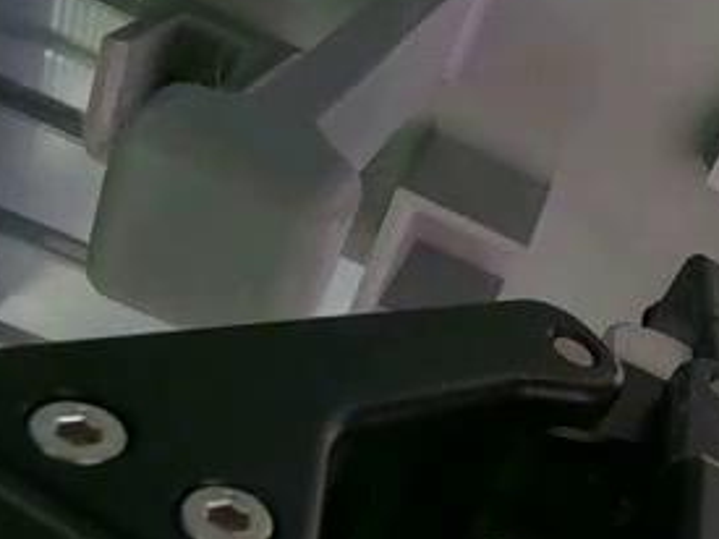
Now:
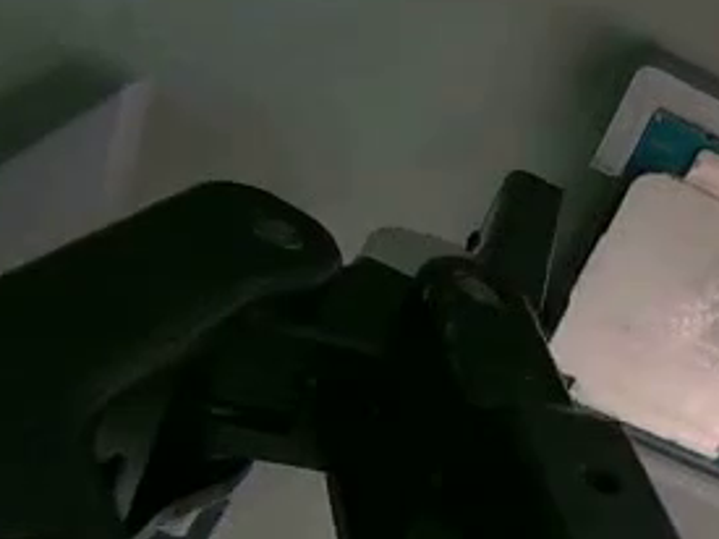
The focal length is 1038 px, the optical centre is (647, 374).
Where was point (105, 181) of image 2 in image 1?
[465, 27]
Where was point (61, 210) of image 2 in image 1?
[453, 38]
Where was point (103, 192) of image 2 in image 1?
[463, 34]
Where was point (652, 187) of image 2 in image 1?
out of view
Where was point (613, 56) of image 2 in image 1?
out of view
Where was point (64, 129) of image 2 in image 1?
out of view
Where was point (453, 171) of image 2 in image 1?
[701, 22]
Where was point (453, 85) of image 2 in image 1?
out of view
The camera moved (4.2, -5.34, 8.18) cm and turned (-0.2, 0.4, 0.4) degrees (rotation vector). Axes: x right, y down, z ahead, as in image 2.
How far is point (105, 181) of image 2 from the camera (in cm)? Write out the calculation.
Match in image 1: (465, 27)
Lens distortion: small
With the camera's turn undone = (465, 27) rotated by (0.2, -0.4, -0.4) degrees = (455, 24)
Parallax in x = 455 - 105 = 350 px
Pixels from centre = 455 - 647 = -192 px
Depth = (focal length * move right - pixels from centre * move ahead) / parallax = (1038 * 4.2 - (-192) * 8.18) / 350 = (4359.6 - (-1570.56)) / 350 = 5930.16 / 350 = 16.9 cm
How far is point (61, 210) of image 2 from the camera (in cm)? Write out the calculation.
Match in image 1: (453, 38)
Lens distortion: small
With the camera's turn undone = (453, 38) rotated by (0.2, -0.4, -0.4) degrees = (443, 35)
Parallax in x = 443 - 61 = 382 px
Pixels from centre = 443 - 647 = -204 px
Depth = (focal length * move right - pixels from centre * move ahead) / parallax = (1038 * 4.2 - (-204) * 8.18) / 382 = (4359.6 - (-1668.72)) / 382 = 6028.32 / 382 = 15.8 cm
